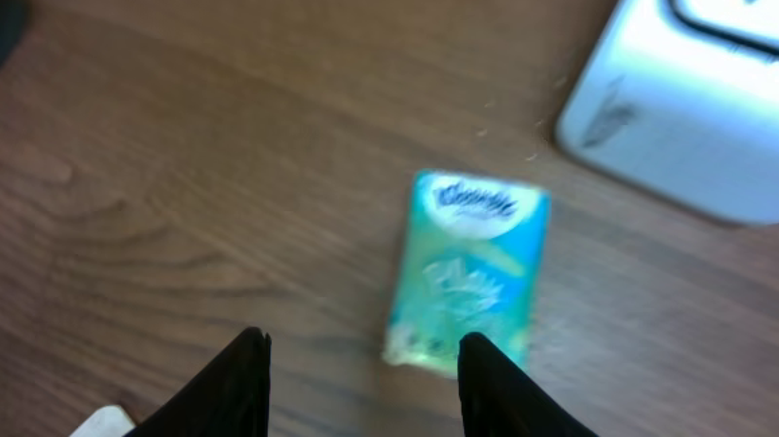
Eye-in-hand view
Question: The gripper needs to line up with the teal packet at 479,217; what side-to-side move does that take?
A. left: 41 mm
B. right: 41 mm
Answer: B

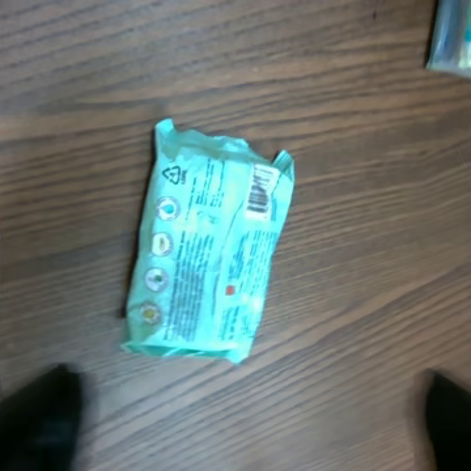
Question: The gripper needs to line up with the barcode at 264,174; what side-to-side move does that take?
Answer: Right: 10 mm

